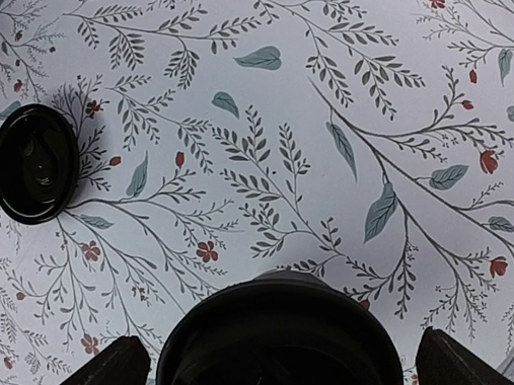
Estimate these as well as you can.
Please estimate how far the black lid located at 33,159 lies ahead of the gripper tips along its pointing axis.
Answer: about 15.0 cm
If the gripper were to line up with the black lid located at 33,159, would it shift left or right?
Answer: left
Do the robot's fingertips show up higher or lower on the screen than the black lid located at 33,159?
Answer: lower
